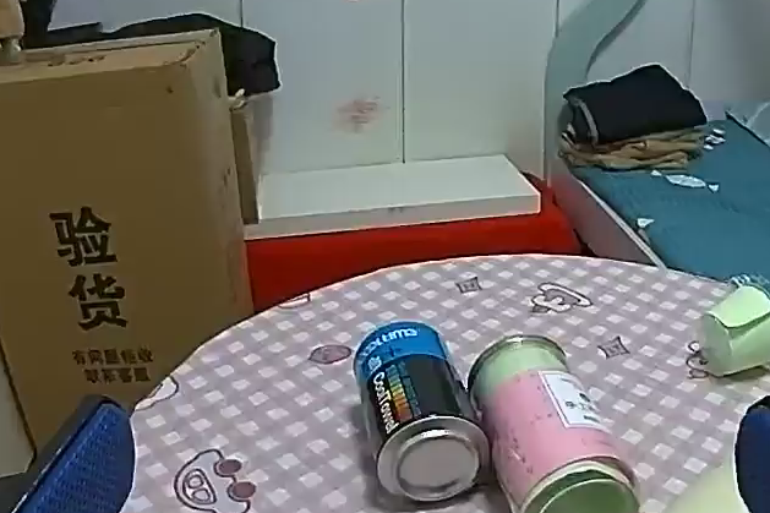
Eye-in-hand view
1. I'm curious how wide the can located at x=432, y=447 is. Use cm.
That'd be about 5.8 cm.
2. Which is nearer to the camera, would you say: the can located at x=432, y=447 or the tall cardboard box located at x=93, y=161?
The can.
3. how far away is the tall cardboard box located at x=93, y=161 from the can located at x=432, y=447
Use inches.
Best guess: 35.7 in.
